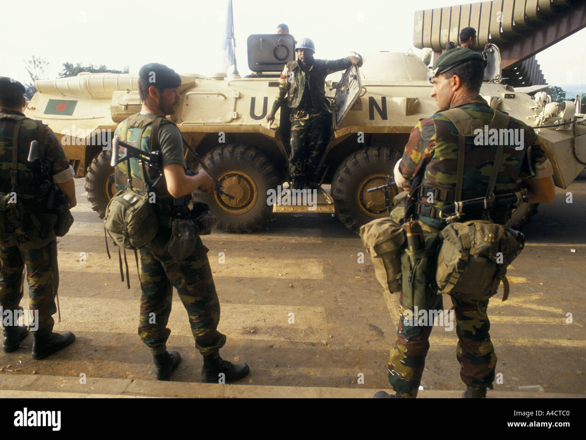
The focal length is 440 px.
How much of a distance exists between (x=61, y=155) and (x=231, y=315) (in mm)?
1754

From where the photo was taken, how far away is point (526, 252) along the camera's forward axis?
5296mm

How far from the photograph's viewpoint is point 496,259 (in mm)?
2018

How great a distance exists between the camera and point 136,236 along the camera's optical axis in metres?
2.35

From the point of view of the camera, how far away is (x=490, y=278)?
6.73ft

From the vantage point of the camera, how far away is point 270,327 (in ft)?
11.3

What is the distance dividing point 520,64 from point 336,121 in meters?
15.1

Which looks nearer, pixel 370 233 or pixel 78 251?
pixel 370 233

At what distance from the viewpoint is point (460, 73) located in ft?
6.90

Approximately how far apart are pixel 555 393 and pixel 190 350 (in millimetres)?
2242

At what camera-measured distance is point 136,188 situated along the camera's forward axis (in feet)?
8.18

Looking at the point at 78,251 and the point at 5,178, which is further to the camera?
the point at 78,251

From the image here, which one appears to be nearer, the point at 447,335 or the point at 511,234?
the point at 511,234

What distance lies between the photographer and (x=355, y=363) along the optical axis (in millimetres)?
2939

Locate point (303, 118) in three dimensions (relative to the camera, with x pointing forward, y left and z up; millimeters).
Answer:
(5442, -126, 1245)

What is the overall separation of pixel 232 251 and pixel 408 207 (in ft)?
10.9

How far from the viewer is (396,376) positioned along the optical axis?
7.26 feet

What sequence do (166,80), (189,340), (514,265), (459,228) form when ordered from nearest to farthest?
1. (459,228)
2. (166,80)
3. (189,340)
4. (514,265)

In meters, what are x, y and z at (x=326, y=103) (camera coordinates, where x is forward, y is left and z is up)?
(5.66, -0.43, 1.50)

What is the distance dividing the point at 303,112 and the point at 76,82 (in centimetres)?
353

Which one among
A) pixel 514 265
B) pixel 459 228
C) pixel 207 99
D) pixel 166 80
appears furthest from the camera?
pixel 207 99

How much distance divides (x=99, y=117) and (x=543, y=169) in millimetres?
5916

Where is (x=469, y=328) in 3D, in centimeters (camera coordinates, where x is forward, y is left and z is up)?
(221, -88, -54)
